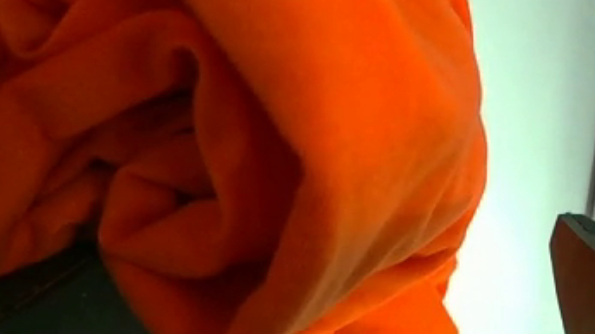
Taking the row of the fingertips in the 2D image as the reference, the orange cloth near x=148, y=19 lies above it.
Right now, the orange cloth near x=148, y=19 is 0.069 meters from the gripper tips.
